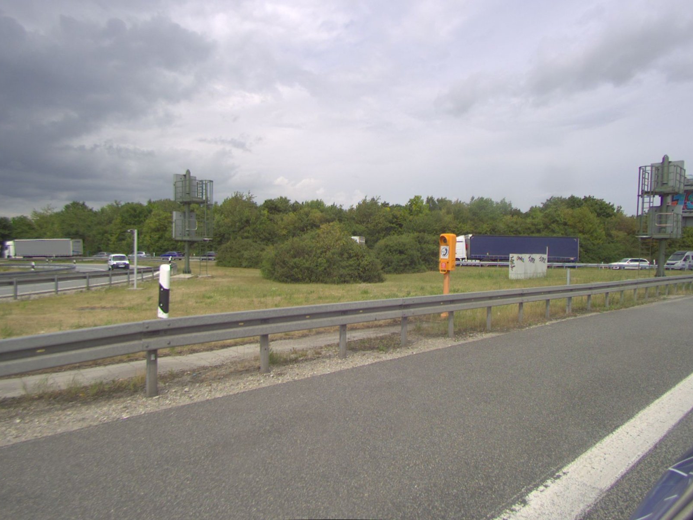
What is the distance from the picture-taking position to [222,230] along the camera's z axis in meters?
76.6

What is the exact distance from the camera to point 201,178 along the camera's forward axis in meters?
25.6

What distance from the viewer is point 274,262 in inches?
1050

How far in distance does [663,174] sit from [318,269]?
1907cm

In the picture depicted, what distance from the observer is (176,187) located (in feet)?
86.9

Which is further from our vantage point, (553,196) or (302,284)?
(553,196)

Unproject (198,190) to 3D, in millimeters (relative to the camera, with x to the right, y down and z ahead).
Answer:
(-9167, -4149, 26255)

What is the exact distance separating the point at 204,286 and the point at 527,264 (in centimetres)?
2422

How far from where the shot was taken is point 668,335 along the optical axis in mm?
7961

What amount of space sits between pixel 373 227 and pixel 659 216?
44.7m

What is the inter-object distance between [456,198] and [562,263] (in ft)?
74.9

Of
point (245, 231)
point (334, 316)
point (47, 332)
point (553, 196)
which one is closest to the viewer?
point (334, 316)

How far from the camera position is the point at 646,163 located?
2231cm

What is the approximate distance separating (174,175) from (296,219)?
4702cm

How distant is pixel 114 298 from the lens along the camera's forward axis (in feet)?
46.7

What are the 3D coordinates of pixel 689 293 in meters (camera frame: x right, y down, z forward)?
(13.54, 1.26, 17.29)

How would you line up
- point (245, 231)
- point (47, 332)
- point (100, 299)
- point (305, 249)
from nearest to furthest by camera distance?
1. point (47, 332)
2. point (100, 299)
3. point (305, 249)
4. point (245, 231)

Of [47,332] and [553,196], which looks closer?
[47,332]

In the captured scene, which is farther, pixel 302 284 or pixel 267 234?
pixel 267 234

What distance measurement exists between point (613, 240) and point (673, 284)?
51352 millimetres

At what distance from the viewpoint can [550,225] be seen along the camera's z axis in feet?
212

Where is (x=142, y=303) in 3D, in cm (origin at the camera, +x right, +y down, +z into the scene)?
(-617, 127, 1284)

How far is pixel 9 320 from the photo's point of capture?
9.82 metres
